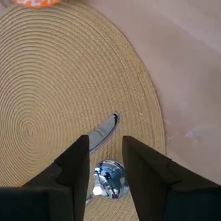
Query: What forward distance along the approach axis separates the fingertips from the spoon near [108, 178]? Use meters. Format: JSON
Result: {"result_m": 0.073}
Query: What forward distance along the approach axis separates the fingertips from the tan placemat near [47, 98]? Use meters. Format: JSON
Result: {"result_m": 0.161}
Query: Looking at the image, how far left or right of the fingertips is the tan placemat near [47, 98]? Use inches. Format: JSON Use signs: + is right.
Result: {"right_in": -2.6}
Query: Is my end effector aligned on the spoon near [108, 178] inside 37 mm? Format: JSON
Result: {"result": false}
